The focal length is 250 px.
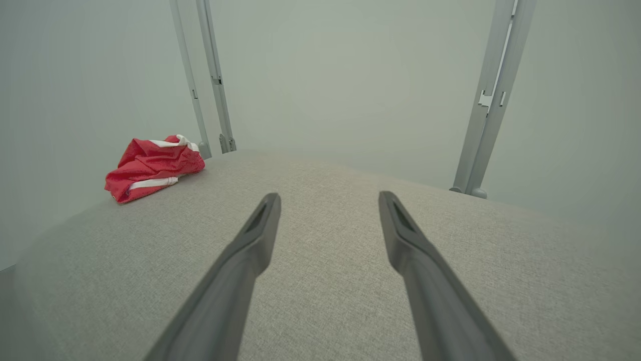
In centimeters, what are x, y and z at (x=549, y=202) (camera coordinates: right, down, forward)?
(57.5, 5.7, 60.2)

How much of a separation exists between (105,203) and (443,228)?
1.866ft

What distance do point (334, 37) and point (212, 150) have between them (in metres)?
0.794

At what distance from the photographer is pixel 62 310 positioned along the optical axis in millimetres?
261

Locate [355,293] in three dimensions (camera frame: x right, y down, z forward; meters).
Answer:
(0.036, 0.113, 0.246)

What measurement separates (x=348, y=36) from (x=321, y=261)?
2.202 feet

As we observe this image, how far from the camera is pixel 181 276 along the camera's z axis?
0.282 meters

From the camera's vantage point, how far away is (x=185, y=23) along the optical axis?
922 millimetres

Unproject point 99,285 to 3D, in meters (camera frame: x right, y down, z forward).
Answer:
(-0.260, 0.125, 0.282)

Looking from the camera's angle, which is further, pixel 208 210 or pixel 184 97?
pixel 184 97

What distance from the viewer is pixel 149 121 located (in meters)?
0.901

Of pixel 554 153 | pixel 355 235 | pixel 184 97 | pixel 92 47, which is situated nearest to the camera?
pixel 355 235

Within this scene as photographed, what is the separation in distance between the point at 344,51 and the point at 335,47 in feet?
0.110

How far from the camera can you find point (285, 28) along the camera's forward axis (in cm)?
81.4

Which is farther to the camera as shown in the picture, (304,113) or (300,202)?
(304,113)

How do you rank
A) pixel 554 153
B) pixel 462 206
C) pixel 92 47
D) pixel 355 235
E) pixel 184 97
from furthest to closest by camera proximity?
pixel 184 97 → pixel 92 47 → pixel 554 153 → pixel 462 206 → pixel 355 235

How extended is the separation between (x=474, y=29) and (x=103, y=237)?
81.8cm

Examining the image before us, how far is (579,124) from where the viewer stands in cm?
51.3

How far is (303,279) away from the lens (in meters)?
0.265

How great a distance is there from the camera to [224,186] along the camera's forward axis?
17.98 inches

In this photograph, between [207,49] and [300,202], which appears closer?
[300,202]

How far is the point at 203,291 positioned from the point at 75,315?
1.069ft

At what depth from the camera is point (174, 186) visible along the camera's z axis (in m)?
0.478
